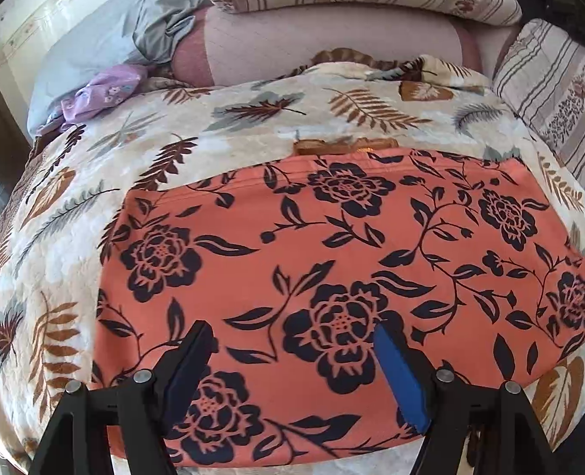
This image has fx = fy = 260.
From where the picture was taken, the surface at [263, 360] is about 5.6 inches away.
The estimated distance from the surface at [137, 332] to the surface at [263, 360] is 3.8 inches.
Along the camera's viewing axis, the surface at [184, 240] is 7.9 inches out.
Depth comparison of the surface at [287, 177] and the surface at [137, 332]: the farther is the surface at [287, 177].
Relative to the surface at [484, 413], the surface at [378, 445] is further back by 2.1 inches.
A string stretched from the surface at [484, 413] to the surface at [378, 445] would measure 3.3 inches.
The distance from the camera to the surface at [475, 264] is 6.7 inches.
